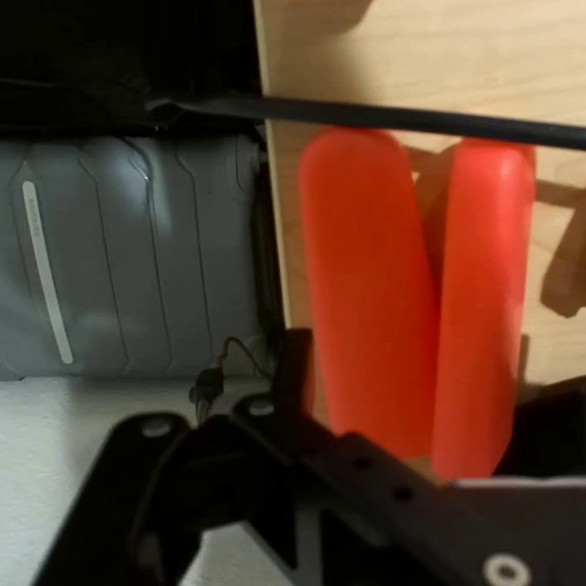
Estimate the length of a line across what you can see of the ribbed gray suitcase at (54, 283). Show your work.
True span ≈ 32.7 cm
Edge pixels: (51, 374), (60, 139)
Span in pixels = √((60 − 51)² + (374 − 139)²) = 235 px
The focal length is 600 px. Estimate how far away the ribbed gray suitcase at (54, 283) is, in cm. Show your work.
Distance = focal length × true span ÷ span in pixels = 600 × 32.7 ÷ 235 = 83.5 cm
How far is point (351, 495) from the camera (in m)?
0.085
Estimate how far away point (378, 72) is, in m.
0.179
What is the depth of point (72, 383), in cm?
90.4
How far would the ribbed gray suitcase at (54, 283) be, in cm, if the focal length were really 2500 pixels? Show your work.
Distance = focal length × true span ÷ span in pixels = 2500 × 32.7 ÷ 235 = 347.9 cm
